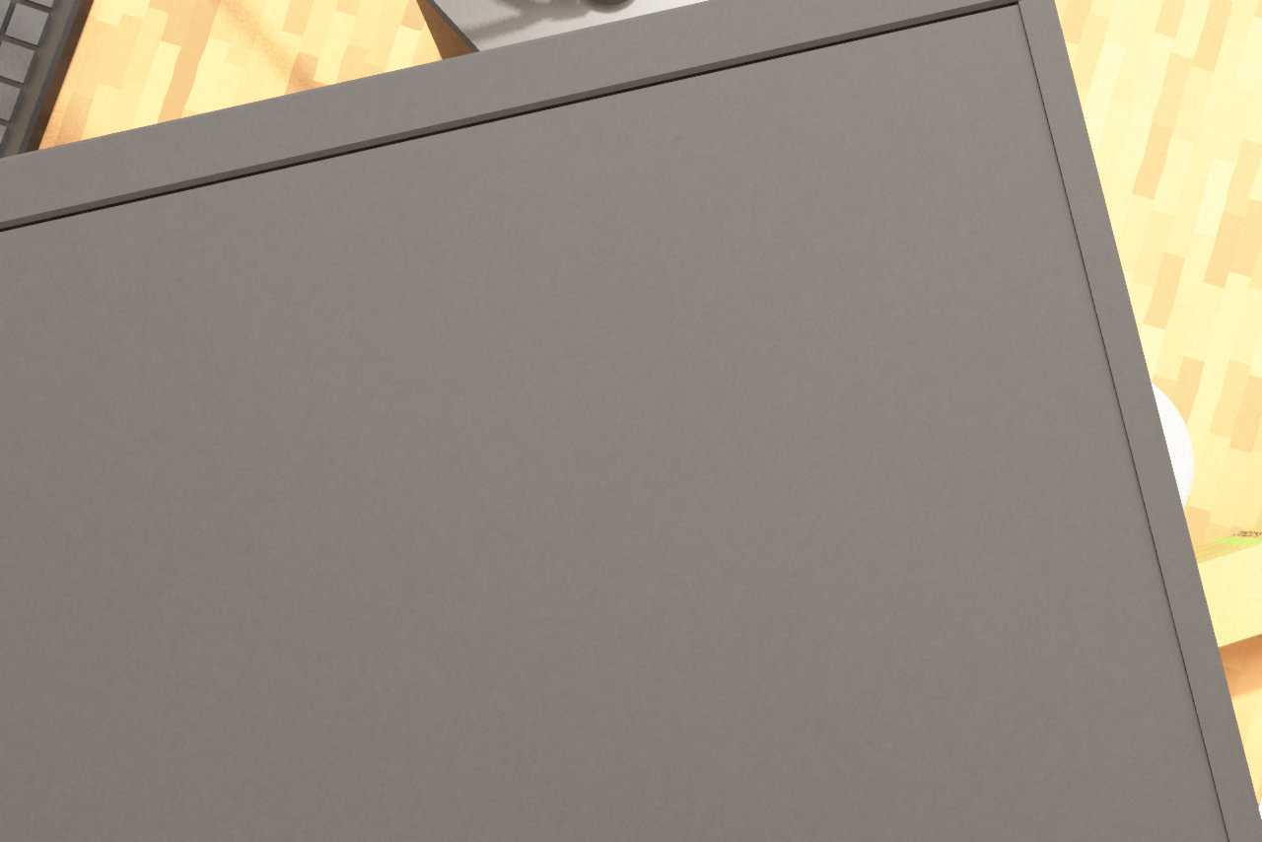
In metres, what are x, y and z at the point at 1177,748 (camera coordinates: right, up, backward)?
(0.106, -0.063, -0.241)

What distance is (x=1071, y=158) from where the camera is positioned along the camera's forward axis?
0.247 m

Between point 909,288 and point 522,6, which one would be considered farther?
point 522,6

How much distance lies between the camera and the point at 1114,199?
1.945 ft

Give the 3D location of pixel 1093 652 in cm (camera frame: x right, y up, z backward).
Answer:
(9.0, -4.5, -24.2)

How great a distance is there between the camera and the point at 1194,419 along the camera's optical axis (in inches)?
23.10

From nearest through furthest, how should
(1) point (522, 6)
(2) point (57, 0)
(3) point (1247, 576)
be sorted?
(1) point (522, 6) < (3) point (1247, 576) < (2) point (57, 0)

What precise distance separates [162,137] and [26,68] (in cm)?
39.8

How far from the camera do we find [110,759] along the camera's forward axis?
241 millimetres

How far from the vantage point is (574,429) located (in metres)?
0.245

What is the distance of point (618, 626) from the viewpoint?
242 millimetres

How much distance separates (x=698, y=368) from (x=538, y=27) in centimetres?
29.8

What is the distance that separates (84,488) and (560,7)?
0.322 meters

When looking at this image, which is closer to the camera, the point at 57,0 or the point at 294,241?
the point at 294,241

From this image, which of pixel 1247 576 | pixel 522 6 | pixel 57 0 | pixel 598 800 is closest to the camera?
pixel 598 800

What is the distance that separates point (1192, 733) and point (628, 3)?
362mm

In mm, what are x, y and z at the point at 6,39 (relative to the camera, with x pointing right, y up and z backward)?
(-294, 179, -585)

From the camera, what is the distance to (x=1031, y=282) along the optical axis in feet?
0.807

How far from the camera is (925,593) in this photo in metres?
0.242

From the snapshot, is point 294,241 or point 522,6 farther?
point 522,6

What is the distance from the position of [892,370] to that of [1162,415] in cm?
28.1

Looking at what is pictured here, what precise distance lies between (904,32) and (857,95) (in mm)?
16

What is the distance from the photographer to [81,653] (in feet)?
0.795
